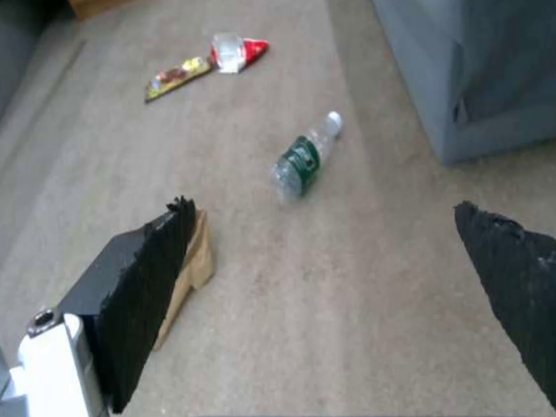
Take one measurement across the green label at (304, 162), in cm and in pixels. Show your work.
Physical span ≈ 4.8 cm
Edges: (294, 168), (318, 156)
Apparent span = √((318 − 294)² + (168 − 156)²) = 27 px
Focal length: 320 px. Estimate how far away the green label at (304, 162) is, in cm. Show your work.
Depth = focal length × physical span ÷ apparent span = 320 × 4.8 ÷ 27 = 56.9 cm
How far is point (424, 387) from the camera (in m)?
0.381
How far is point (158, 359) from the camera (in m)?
0.481
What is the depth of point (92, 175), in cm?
77.6
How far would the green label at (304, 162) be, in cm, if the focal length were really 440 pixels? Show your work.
Depth = focal length × physical span ÷ apparent span = 440 × 4.8 ÷ 27 = 78.2 cm
